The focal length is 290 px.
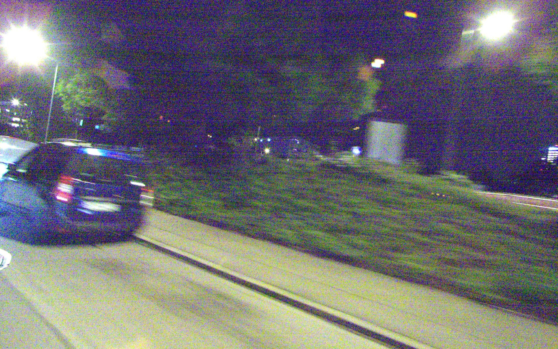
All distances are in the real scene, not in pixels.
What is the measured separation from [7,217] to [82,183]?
148 inches

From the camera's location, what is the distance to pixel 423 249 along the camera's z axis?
259 inches

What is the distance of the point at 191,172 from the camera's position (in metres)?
12.9

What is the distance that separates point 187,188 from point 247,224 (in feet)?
12.7

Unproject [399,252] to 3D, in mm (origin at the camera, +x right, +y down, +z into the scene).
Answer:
(2723, 1555, 6572)

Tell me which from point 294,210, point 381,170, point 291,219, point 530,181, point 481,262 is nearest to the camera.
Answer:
point 481,262

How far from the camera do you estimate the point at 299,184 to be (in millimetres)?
10841

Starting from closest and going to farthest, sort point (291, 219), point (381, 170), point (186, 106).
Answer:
1. point (291, 219)
2. point (381, 170)
3. point (186, 106)

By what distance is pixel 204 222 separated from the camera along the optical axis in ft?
29.2

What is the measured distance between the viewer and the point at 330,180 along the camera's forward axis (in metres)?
10.8

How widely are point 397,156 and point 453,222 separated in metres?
5.30

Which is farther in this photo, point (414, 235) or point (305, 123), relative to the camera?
point (305, 123)

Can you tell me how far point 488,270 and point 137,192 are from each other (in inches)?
279

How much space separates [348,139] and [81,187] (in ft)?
62.1

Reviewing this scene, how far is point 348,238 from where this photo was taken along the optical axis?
691cm

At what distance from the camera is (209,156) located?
1471cm

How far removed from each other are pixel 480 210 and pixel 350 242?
4.03 meters

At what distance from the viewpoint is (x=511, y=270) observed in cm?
525

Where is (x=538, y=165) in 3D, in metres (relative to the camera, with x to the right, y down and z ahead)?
(58.46, -3.57, 64.93)

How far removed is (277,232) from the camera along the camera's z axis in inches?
309

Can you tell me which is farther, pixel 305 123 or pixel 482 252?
pixel 305 123

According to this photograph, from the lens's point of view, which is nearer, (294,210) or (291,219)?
(291,219)

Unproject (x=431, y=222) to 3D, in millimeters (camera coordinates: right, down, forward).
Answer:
(3888, 998, 7357)
